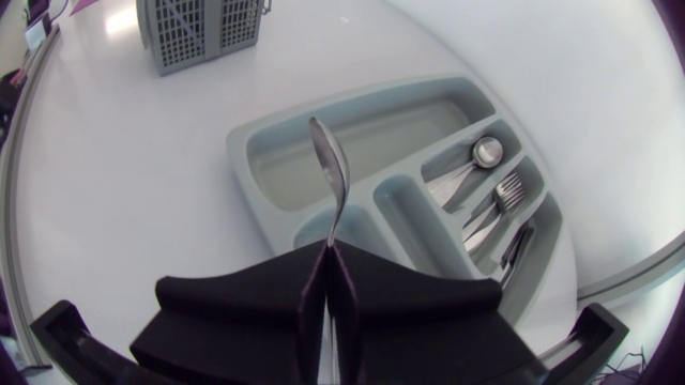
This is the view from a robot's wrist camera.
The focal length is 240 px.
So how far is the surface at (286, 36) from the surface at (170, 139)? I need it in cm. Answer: approx 23.7 centimetres
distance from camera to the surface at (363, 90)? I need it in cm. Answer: About 22.5 centimetres.
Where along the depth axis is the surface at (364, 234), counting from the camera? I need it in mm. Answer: 176 millimetres.
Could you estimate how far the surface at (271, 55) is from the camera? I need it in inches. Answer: It's 11.4 inches away.
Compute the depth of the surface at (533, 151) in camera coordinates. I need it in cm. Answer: I'd estimate 41.5 centimetres.
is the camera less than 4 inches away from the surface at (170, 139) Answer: no
